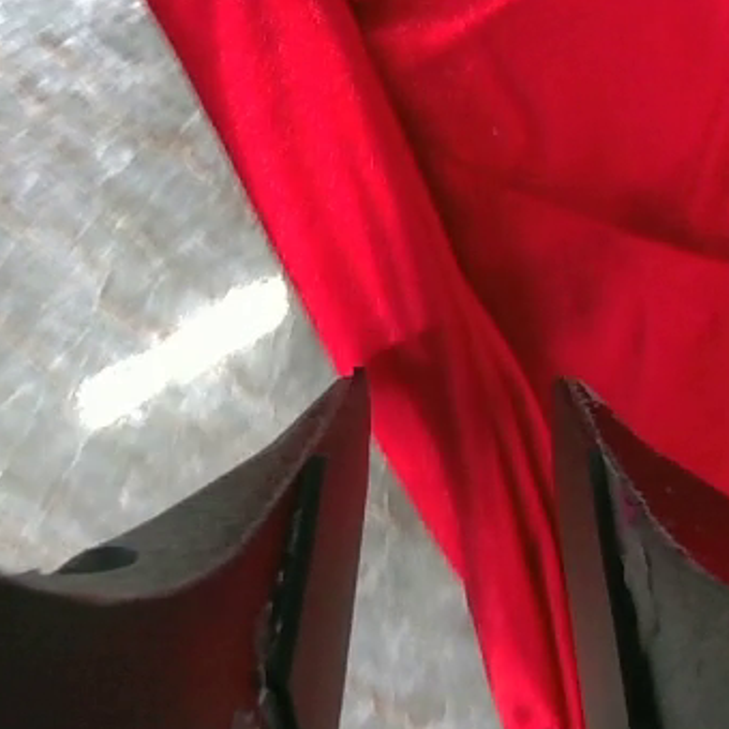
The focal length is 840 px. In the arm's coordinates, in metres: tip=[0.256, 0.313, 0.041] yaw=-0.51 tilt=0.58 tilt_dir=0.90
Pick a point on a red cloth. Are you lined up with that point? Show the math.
Red cloth: pixel (727, 103)
Where the gripper would land: (448, 350)
Gap right in the image: about 0.056 m
Gap up in the image: about 0.049 m
Image right, in the arm's axes = (cos(yaw), sin(yaw)) = (cos(-0.51), sin(-0.51)) = (0.873, -0.488)
Image up, in the arm's axes = (-sin(yaw), cos(yaw)) = (0.488, 0.873)
Move = gap right * image right + gap up * image up = 0.056 * (0.873, -0.488) + 0.049 * (0.488, 0.873) = (0.073, 0.015) m
New position = tip + move = (0.256, 0.313) + (0.073, 0.015) = (0.329, 0.328) m
Distance to move = sqrt(0.073^2 + 0.015^2) = 0.075 m
Lined up (within 0.02 m)? 0.075 >= 0.02, so no
